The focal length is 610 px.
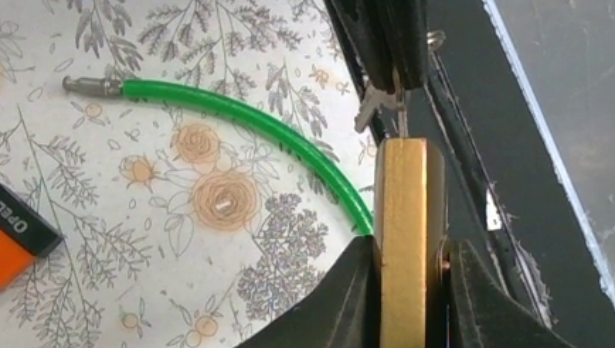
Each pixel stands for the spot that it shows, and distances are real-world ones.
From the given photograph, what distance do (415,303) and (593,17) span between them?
46.5 centimetres

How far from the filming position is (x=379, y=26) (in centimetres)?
12.5

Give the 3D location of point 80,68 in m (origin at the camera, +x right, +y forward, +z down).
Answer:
(-0.139, 0.414, -0.066)

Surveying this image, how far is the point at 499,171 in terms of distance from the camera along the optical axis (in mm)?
428

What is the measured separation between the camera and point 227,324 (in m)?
0.379

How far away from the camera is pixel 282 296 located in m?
0.387

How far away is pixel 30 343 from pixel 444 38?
0.333m

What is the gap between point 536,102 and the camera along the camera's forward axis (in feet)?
1.483

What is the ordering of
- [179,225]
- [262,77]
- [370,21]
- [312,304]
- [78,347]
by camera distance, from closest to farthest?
[312,304] < [370,21] < [78,347] < [179,225] < [262,77]

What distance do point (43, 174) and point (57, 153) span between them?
0.049 feet

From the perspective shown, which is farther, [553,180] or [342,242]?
[553,180]

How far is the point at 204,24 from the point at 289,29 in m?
0.057

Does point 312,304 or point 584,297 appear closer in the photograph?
point 312,304

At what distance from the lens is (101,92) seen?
0.404 m

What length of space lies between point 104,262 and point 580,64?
37.7 centimetres

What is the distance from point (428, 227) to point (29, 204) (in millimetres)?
326

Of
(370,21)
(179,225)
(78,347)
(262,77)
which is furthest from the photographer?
(262,77)

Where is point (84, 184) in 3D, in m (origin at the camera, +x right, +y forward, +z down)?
(-0.130, 0.393, 0.006)

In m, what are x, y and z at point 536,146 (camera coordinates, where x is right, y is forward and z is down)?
(0.173, 0.439, -0.021)

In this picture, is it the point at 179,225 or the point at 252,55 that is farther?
the point at 252,55

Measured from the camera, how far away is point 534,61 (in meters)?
0.463

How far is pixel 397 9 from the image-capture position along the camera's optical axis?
119 mm

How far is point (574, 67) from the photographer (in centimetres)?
46.6
